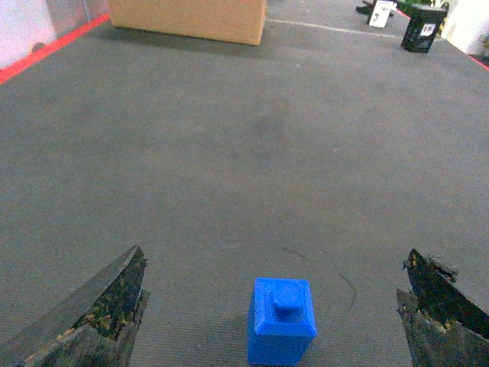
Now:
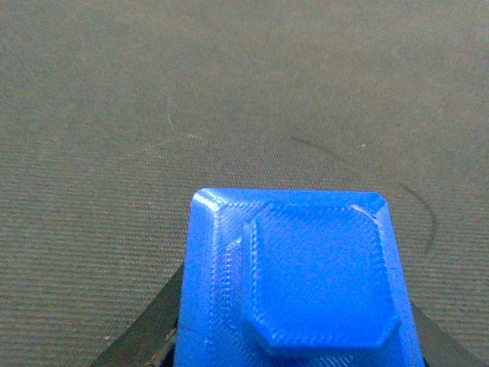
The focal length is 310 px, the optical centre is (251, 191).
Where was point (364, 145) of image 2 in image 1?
[321, 252]
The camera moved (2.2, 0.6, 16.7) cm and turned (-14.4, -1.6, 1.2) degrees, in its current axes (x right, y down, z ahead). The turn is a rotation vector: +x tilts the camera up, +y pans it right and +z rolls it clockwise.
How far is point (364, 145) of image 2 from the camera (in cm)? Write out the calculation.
In image 1: (321, 252)
Lens distortion: small
Without the rotation = (321, 252) rotated by (14.4, 1.6, -1.2) degrees = (329, 172)
Shift in x = 329 - 364 = -35 px
Pixels from centre = 329 - 251 = 78 px
Depth = (focal length × move right - pixels from centre × move ahead) / shift = (310 × 2.2 - 78 × 16.7) / (-35) = (682 - 1302.6) / (-35) = -620.6 / (-35) = 17.7 cm
